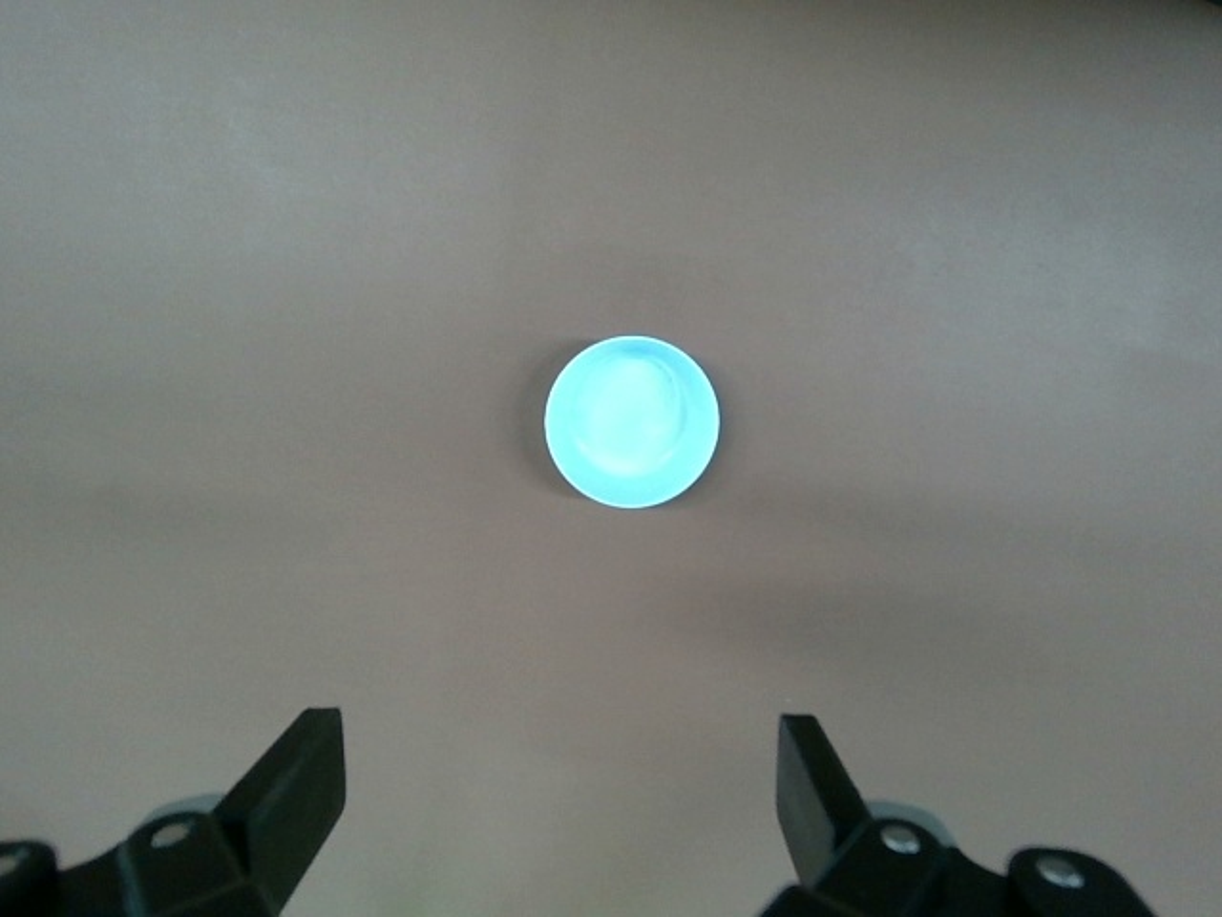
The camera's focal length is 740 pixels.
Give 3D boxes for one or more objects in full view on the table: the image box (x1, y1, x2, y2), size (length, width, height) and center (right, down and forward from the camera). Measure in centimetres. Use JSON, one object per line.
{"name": "light blue bowl", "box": [544, 336, 720, 508], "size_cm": [12.0, 11.7, 2.9], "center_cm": [1.5, -2.7, 53.6]}

